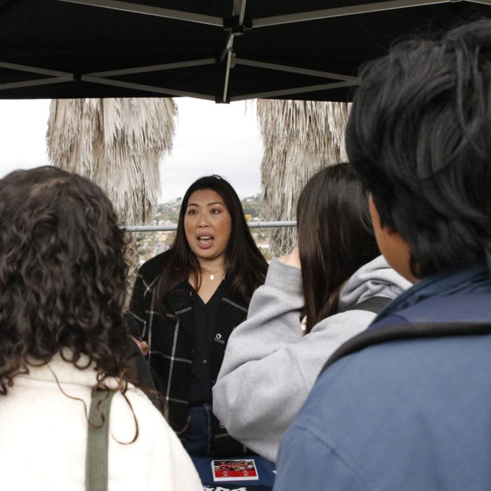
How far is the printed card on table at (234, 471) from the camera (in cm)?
245.1
